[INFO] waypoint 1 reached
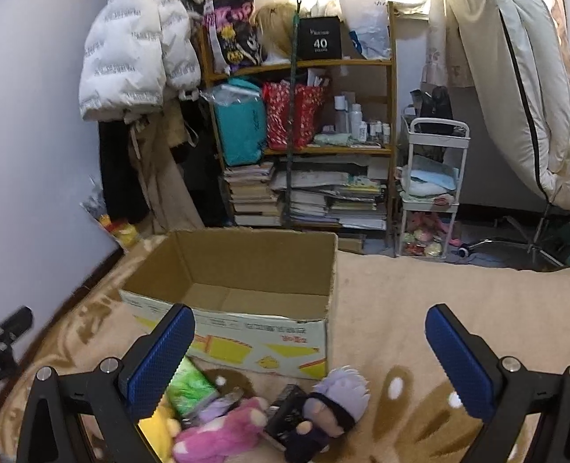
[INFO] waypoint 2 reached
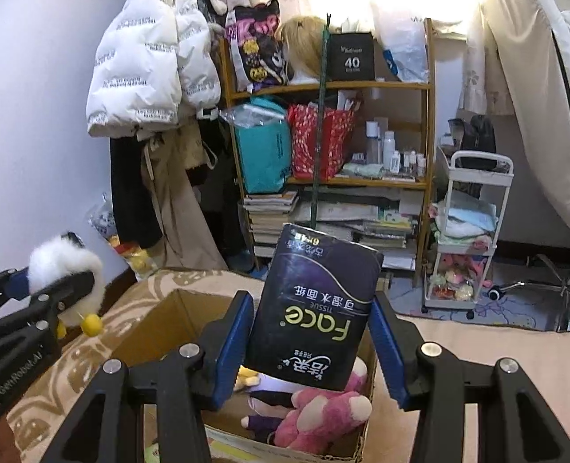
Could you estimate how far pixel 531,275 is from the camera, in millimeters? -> Pixel 531,275 sits about 823 mm away.
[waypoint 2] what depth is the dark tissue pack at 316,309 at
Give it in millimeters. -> Depth: 104 mm.
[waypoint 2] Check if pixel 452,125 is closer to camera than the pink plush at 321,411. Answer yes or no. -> No.
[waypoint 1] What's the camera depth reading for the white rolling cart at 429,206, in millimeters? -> Close to 805 mm.
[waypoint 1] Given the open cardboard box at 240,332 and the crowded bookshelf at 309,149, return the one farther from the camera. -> The crowded bookshelf is the farther one.
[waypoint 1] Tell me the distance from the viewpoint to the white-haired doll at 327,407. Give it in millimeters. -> Roughly 209 mm.
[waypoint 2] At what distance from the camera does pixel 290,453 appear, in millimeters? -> Estimated at 138 mm.
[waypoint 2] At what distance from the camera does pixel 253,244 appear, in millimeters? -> 1133 mm or so.
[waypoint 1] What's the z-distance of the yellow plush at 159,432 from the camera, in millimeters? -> It's roughly 187 mm from the lens.
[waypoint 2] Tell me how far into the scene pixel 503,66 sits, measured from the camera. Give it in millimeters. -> Approximately 585 mm.
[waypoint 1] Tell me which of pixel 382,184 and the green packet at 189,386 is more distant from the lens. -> It's pixel 382,184.
